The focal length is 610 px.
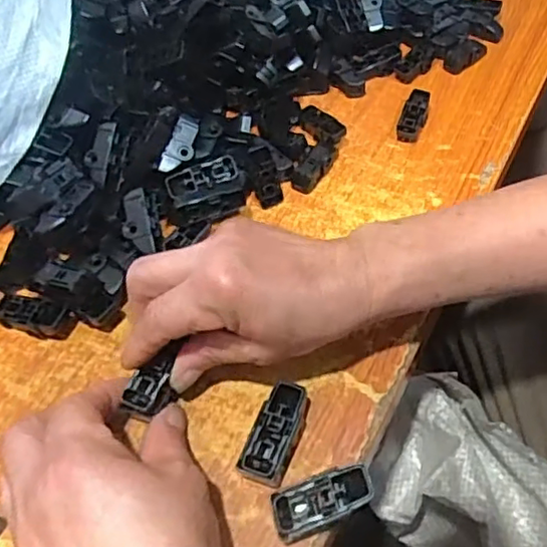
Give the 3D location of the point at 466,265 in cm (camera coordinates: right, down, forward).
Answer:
(10.6, -0.4, 32.4)

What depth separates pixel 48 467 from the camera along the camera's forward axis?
12.02 inches

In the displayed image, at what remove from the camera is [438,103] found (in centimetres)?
49.4

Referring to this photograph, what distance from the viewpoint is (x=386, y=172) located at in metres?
0.458

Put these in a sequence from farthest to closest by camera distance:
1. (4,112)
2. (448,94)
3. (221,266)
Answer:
(448,94) > (4,112) > (221,266)

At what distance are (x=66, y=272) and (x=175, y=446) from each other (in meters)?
0.135

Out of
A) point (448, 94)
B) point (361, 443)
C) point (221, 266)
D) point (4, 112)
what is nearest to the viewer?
point (221, 266)

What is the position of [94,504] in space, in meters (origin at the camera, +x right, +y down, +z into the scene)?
(-0.069, 0.092, 0.295)

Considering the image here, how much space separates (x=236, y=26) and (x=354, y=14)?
11.3cm

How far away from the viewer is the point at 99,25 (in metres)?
0.443

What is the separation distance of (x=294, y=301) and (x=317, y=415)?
83 mm

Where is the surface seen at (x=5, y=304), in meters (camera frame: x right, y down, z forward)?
(-0.157, 0.014, 0.424)

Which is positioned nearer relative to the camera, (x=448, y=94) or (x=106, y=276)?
(x=106, y=276)

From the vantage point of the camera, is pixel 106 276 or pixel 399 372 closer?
pixel 399 372

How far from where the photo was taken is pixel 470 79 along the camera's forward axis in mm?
503

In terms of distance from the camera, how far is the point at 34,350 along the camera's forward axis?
1.384 ft

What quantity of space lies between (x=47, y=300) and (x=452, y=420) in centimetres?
28.8

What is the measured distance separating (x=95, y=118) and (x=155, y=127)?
0.044 metres

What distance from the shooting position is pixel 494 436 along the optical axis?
1.464 ft

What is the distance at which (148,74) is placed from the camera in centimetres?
45.6

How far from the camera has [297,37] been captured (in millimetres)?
489

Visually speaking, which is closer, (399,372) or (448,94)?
(399,372)

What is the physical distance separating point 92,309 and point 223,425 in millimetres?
111
